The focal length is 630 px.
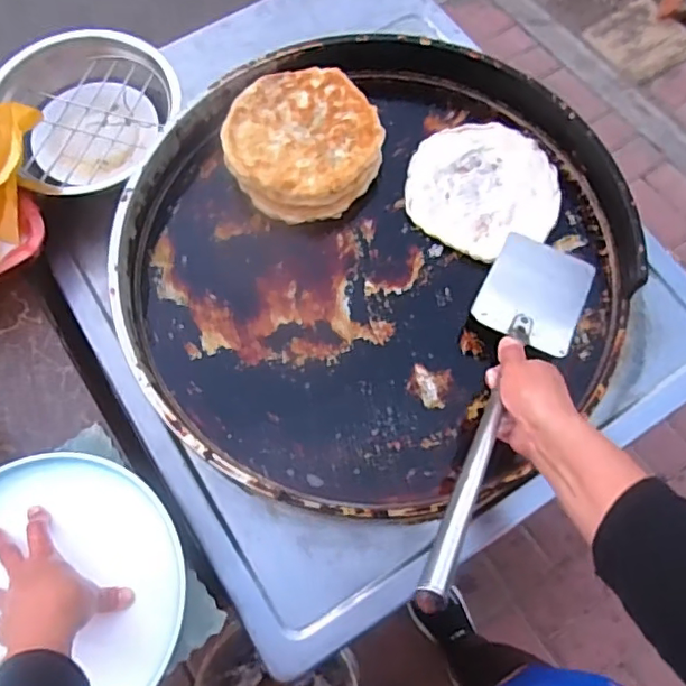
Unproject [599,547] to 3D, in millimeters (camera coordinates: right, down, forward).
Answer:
(175, 140, 433)

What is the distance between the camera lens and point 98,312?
733 mm

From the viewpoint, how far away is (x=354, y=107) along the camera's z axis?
0.720m

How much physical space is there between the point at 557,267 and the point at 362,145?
253mm

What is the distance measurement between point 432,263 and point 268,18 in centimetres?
45.4

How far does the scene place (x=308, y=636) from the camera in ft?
1.990

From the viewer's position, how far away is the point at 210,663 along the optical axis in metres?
0.993

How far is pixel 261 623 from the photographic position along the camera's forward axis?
2.005ft

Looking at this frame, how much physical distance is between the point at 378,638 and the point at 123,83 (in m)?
1.050

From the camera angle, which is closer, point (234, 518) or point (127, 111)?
point (234, 518)

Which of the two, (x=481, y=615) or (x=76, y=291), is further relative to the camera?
(x=481, y=615)

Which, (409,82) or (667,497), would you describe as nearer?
(667,497)

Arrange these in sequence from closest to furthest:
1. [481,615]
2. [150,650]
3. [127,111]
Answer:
[150,650]
[127,111]
[481,615]

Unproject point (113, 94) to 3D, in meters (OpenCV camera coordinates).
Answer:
(-0.289, -0.313, 0.800)

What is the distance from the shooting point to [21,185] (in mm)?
715

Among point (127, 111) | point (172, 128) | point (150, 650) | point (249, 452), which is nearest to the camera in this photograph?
point (150, 650)

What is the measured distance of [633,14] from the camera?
6.351 feet

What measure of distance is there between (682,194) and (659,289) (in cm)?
115.3

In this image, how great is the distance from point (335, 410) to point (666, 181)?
4.856 feet

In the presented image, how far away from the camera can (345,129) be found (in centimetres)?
71.2

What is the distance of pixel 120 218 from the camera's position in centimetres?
67.0

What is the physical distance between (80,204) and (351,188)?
33.7 centimetres

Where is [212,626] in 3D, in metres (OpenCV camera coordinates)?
(-0.117, 0.253, 0.568)
